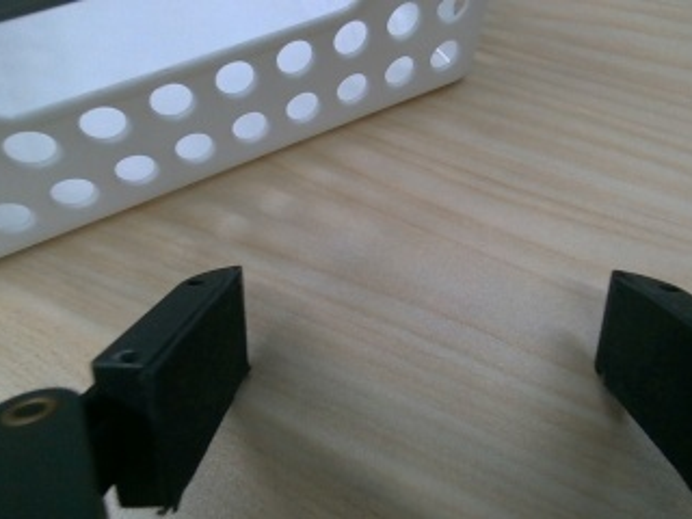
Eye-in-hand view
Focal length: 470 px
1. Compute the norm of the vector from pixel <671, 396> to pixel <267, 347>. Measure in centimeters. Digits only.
8.3
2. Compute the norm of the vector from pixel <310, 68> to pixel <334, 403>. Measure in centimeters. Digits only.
8.6
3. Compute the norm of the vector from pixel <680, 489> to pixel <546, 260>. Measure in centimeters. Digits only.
5.7
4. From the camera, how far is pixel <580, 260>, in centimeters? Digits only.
11.8
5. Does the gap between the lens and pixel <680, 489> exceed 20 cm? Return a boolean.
false
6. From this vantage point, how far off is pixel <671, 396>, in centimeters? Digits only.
7.0
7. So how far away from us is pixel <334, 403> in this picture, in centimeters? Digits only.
10.7
